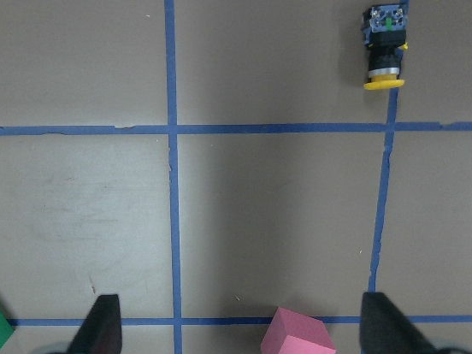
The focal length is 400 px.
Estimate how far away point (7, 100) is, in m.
0.426
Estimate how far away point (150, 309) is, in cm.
48.9
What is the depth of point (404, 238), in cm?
46.7
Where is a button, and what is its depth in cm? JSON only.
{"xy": [384, 44], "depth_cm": 38.5}
